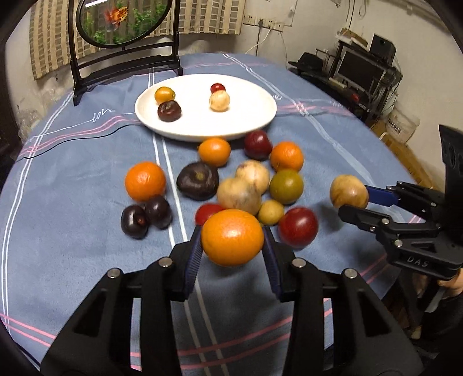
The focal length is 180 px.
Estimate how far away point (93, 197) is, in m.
0.17
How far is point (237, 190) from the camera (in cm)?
16.1
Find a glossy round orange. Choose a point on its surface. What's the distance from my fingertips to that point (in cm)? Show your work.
Where the fingertips would meet: pixel (231, 230), depth ≈ 13.1 cm
Glossy round orange: pixel (232, 237), depth ≈ 9.8 cm
Ahead = object depth − fingertip depth = 9.8 − 13.1 = -3.3 cm
Right of the fingertips ≈ 0.1 cm
Down from the fingertips ≈ -0.4 cm
Distance = √(ahead² + right² + down²) = √((-3.3)² + 0.1² + (-0.4)²) = 3.3 cm
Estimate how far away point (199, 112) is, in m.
0.30
